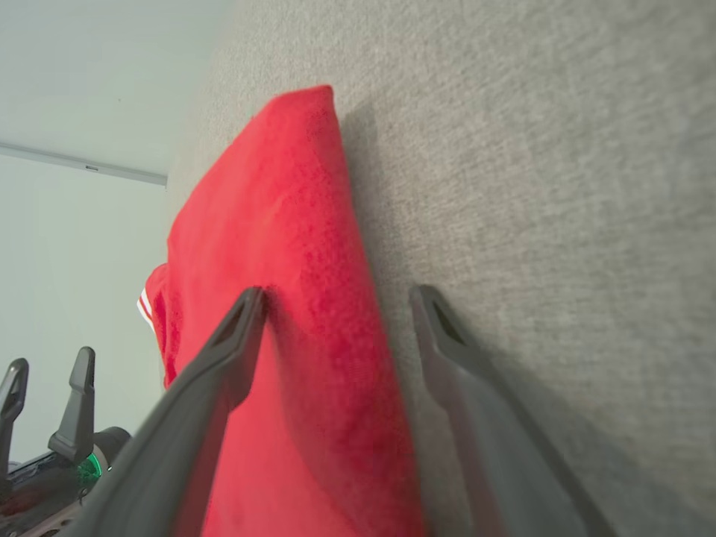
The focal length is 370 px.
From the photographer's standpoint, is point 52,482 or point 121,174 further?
point 121,174

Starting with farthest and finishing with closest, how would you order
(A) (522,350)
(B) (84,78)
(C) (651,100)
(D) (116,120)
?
1. (D) (116,120)
2. (B) (84,78)
3. (A) (522,350)
4. (C) (651,100)

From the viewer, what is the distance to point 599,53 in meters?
0.073

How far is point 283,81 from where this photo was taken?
0.199 metres

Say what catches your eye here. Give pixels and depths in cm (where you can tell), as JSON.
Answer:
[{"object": "bare desk", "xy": [594, 186], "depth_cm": 7.4}, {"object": "garment", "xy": [289, 224]}]

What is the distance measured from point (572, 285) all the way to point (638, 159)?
2.6cm

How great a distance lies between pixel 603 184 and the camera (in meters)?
0.073

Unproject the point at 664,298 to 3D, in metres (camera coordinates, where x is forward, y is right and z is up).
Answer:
(0.066, 0.053, -0.005)

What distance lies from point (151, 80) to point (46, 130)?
0.358 meters

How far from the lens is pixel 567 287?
0.079m

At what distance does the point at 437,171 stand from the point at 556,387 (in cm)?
6.1

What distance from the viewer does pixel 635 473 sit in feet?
0.234

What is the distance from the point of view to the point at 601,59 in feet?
0.237

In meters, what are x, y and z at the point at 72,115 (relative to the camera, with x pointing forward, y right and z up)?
(0.793, -0.676, 0.364)

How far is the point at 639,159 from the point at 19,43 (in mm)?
933

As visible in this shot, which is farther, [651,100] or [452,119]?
[452,119]

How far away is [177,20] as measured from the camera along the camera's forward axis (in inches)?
23.98

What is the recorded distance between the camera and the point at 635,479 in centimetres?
7.1
